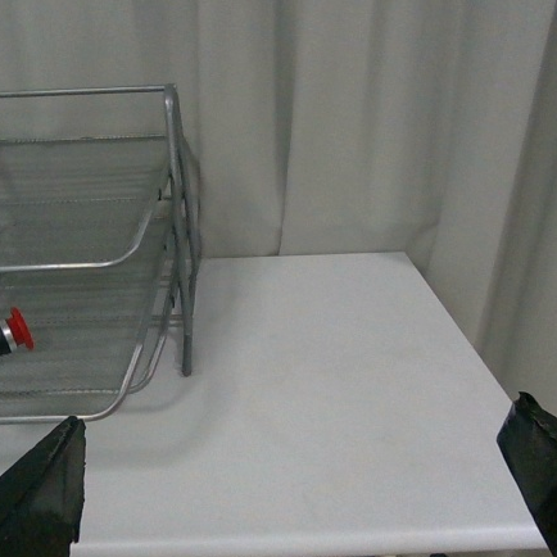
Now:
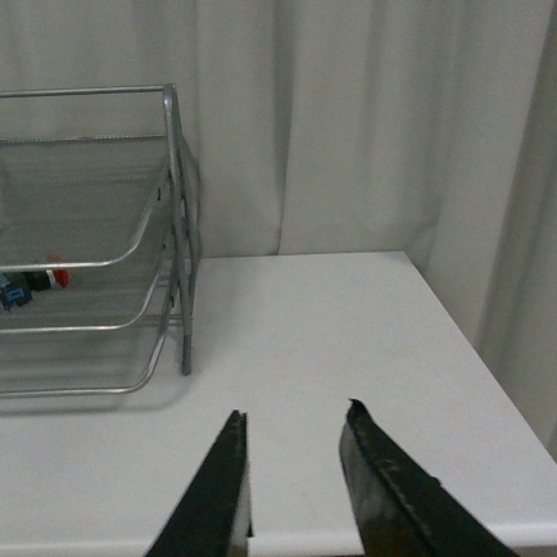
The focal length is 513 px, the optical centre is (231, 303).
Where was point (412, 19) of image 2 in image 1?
[414, 20]
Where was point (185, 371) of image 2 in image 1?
[186, 372]
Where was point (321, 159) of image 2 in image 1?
[322, 160]
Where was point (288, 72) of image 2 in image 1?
[289, 72]
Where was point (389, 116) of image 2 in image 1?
[391, 116]
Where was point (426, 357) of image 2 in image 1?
[428, 358]
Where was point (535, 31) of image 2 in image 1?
[538, 32]
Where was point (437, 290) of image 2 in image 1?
[438, 291]
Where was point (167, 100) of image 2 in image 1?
[168, 100]
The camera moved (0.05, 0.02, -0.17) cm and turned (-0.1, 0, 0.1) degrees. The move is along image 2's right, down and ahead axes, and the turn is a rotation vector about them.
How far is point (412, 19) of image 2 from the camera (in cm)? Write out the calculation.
Same point in image 1: (414, 20)
Lens distortion: small
Without the rotation = (414, 20) rotated by (0.1, 0, -0.1) degrees = (414, 19)
Disparity in x = 414 - 412 = 2 px, too small to triangulate
Estimated depth ≈ 60.7 cm
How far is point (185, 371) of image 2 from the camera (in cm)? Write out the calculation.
Same point in image 1: (186, 372)
Lens distortion: small
Without the rotation = (186, 372) rotated by (0.1, 0, -0.1) degrees = (186, 371)
Disparity in x = 186 - 185 = 1 px, too small to triangulate
Estimated depth ≈ 53.1 cm
